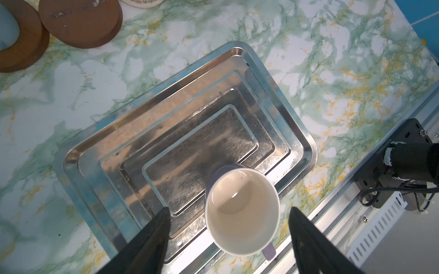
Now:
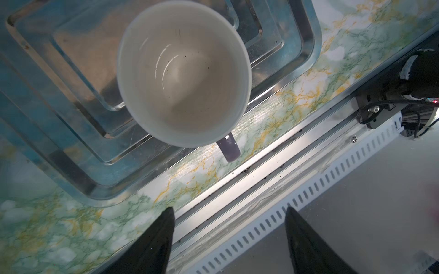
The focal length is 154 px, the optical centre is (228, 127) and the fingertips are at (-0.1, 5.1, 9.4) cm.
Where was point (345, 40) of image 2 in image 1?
[334, 142]
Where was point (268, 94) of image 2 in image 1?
[285, 190]
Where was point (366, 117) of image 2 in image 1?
[368, 199]
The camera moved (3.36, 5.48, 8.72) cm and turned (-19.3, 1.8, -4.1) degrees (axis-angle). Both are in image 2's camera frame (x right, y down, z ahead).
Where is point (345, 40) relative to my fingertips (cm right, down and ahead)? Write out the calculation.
In image 1: (334, 142)
Lens distortion: small, but non-square pixels can throw off triangulation
Depth ~ 21.5 cm
Right of the camera ~ 16.2 cm
Down from the camera ~ -11.3 cm
Offset = (right, down, depth) - fingertips = (16.2, -11.3, 21.5) - (-0.1, 5.1, 9.4) = (16.3, -16.4, 12.1) cm
Between the fingers? no
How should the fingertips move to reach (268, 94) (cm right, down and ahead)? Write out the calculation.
In image 1: (285, 190)
Lens distortion: small, but non-square pixels can throw off triangulation
Depth ~ 20.0 cm
Right of the camera ~ 5.1 cm
Down from the camera ~ -4.0 cm
Offset = (right, down, depth) - fingertips = (5.1, -4.0, 20.0) - (-0.1, 5.1, 9.4) = (5.2, -9.1, 10.6) cm
Between the fingers? no
